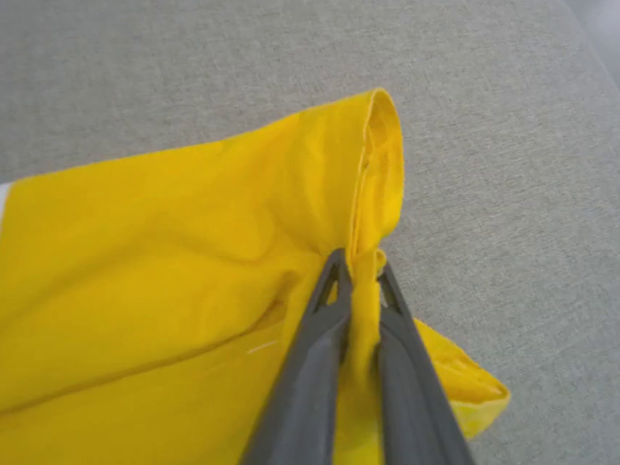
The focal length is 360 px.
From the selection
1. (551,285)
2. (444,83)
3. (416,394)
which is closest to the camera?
(416,394)

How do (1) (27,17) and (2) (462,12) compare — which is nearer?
(1) (27,17)

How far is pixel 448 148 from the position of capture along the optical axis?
17.5 cm

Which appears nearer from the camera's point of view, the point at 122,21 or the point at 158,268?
the point at 158,268

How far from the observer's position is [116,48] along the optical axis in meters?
0.17

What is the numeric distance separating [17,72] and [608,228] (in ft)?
0.95

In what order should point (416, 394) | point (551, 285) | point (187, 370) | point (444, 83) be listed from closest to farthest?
point (416, 394), point (187, 370), point (551, 285), point (444, 83)

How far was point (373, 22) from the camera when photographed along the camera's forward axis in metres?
0.19

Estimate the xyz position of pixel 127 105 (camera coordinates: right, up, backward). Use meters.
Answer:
(-0.078, 0.055, -0.160)

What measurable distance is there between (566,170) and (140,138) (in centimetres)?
20.7

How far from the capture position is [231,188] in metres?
0.14

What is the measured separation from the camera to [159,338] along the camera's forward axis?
0.14 meters

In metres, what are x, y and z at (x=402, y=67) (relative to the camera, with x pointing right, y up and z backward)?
(0.050, 0.088, -0.185)

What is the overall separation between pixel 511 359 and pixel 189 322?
0.13m

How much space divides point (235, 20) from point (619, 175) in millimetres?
220

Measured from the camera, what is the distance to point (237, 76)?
0.17 m

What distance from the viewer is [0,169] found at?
0.15 metres

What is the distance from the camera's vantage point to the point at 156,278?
141 millimetres

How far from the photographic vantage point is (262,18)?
0.606ft

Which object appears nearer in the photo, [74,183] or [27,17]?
[74,183]

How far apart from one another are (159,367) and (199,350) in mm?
15

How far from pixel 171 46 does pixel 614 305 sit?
245 millimetres

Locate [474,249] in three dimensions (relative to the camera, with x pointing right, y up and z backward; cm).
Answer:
(7.7, -0.8, -16.2)
